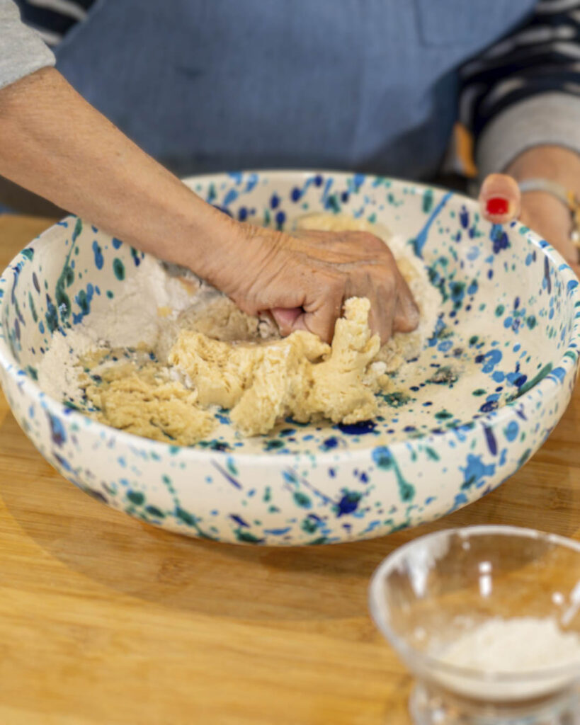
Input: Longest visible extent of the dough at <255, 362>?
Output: roughly 8.6 inches
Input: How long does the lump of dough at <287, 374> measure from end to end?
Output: roughly 4.9 inches
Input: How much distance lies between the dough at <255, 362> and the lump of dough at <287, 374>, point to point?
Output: roughly 1.0 inches
